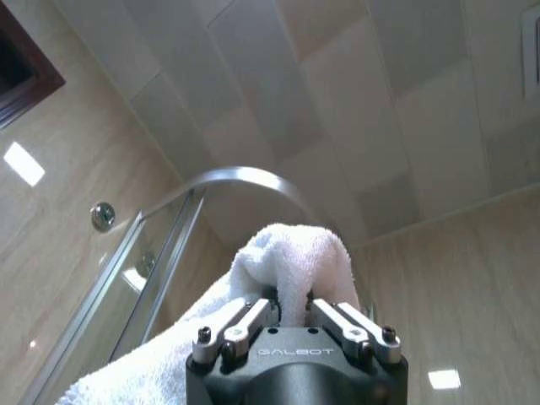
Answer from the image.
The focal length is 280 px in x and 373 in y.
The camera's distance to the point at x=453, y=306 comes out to 1.1 m.
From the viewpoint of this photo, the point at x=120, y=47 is 1.3 m away.
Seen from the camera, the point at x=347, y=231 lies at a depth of 1.5 m.
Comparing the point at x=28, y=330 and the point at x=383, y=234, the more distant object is the point at x=383, y=234.
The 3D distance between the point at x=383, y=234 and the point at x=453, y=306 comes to 0.4 m.
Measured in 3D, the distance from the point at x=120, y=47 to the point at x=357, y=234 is 1.4 m.
